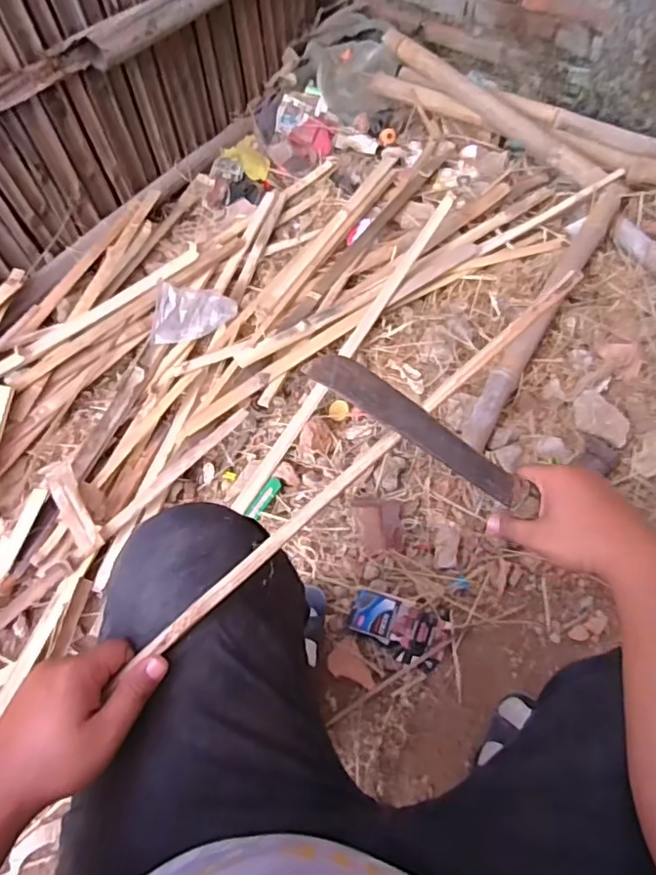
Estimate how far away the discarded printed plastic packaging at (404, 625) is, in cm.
83.3
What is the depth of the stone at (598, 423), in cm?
95.1
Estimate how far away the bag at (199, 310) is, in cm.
105.9
